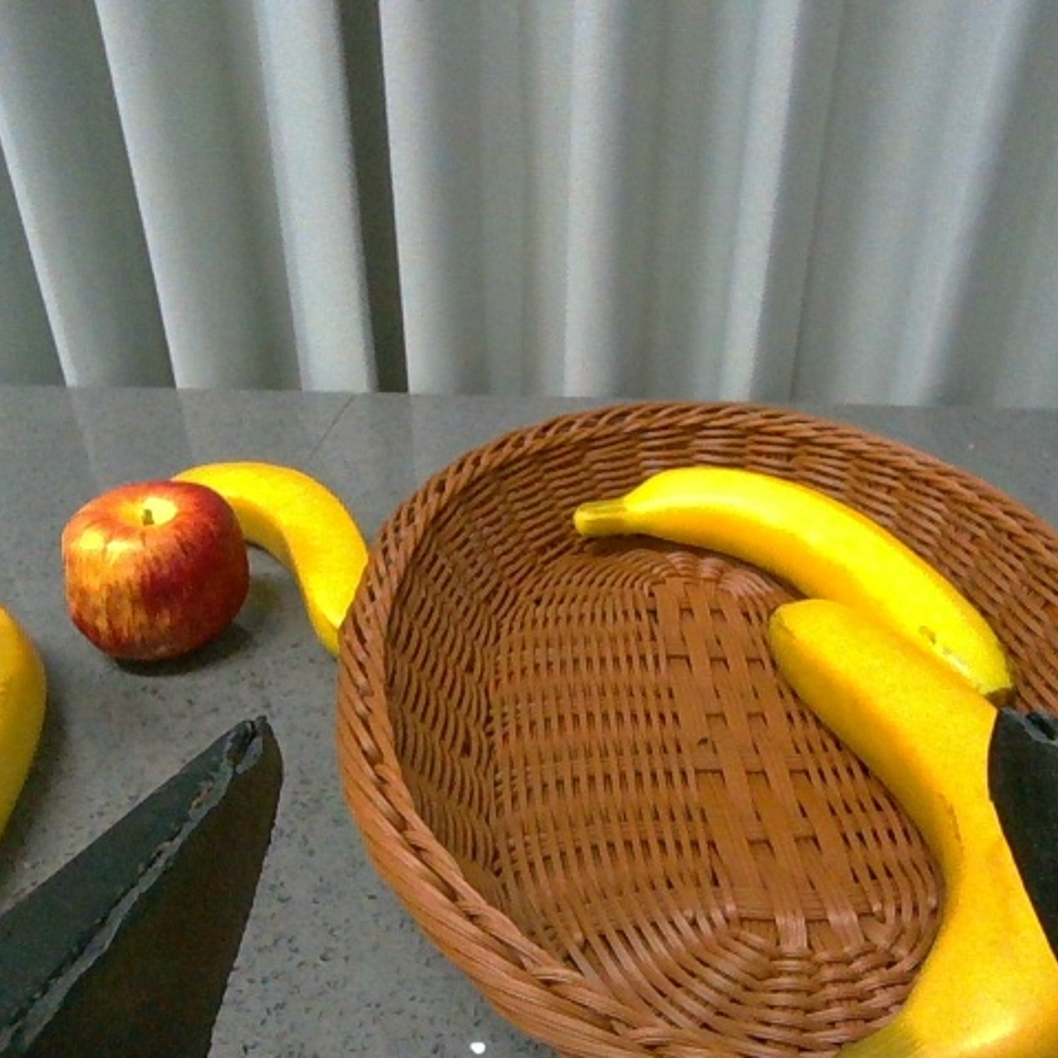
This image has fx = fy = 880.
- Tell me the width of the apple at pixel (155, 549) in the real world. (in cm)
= 6.9
